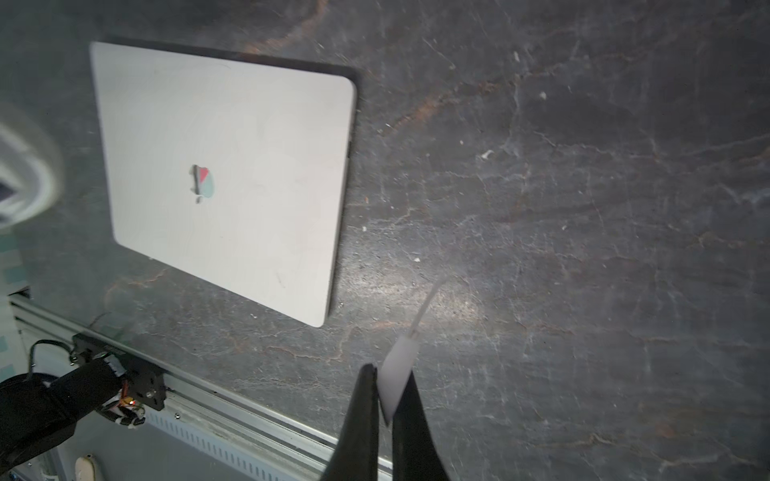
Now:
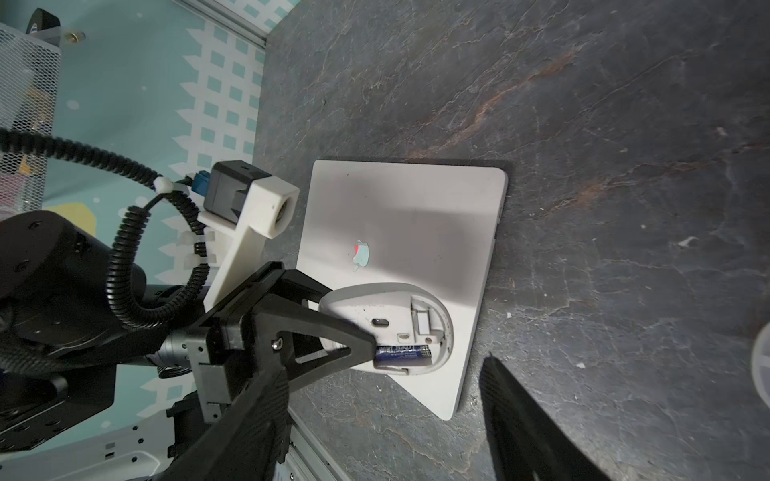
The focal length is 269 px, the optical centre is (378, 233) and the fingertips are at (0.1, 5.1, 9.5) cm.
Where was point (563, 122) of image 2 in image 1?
[405, 28]
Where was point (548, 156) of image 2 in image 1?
[392, 66]
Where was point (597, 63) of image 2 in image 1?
out of view
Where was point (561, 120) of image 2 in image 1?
[403, 25]
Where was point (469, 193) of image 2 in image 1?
[319, 107]
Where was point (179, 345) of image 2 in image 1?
out of view
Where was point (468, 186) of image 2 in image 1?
[316, 98]
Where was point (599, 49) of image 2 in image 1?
out of view
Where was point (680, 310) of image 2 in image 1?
[478, 208]
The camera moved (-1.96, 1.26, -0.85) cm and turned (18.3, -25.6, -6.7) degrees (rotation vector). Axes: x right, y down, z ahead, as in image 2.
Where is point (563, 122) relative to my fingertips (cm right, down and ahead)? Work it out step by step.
Same point in image 1: (405, 28)
Lens distortion: small
With the camera's turn undone = (405, 28) rotated by (-18.3, 25.6, 6.7) degrees = (545, 131)
Disparity in x = 545 - 563 = -18 px
Pixels from centre = 545 - 378 = 167 px
Depth = (focal length · move right - pixels from centre · move ahead) / disparity = (269 · (-1.96) - 167 · (-0.85)) / (-18) = (-527.24 - (-141.95)) / (-18) = -385.29 / (-18) = 21.4 cm
Right of the camera ≈ 14.7 cm
Down from the camera ≈ -8.2 cm
Offset = (right, down, depth) - fingertips = (14.7, -8.2, 21.4) - (0.1, 5.1, 9.5) = (14.6, -13.3, 11.9) cm
Is that point where the fingertips would close? no
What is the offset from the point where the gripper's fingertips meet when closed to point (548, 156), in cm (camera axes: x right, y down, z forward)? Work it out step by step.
Same point in image 1: (392, 66)
Lens distortion: small
With the camera's turn undone = (392, 66) rotated by (-18.3, 25.6, 6.7) degrees = (529, 164)
Disparity in x = 529 - 548 = -19 px
Pixels from centre = 529 - 378 = 151 px
Depth = (focal length · move right - pixels from centre · move ahead) / disparity = (269 · (-1.96) - 151 · (-0.85)) / (-19) = (-527.24 - (-128.35)) / (-19) = -398.89 / (-19) = 21.0 cm
Right of the camera ≈ 13.2 cm
Down from the camera ≈ -5.6 cm
Offset = (right, down, depth) - fingertips = (13.2, -5.6, 21.0) - (0.1, 5.1, 9.5) = (13.1, -10.7, 11.5) cm
Is that point where the fingertips would close? no
